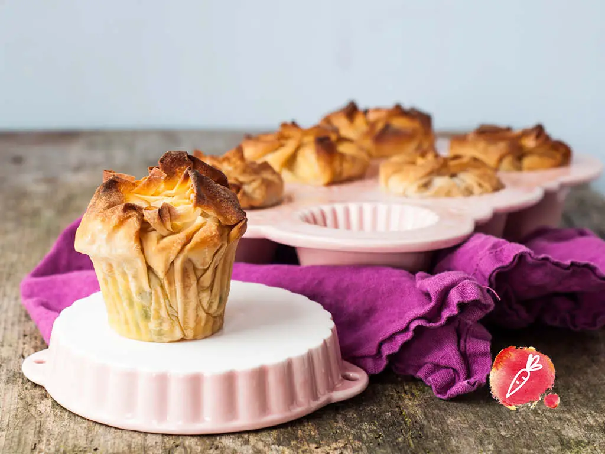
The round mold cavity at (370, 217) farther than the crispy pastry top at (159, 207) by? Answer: 18.6 centimeters.
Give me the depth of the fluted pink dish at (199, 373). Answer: 50.1 centimeters.
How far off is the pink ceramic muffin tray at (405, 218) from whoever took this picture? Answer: 69.7 centimeters.
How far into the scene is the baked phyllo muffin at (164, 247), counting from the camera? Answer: 50.7 centimeters.
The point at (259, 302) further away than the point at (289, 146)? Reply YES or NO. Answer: NO.
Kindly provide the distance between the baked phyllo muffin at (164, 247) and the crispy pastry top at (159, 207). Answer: 2.2 centimeters.
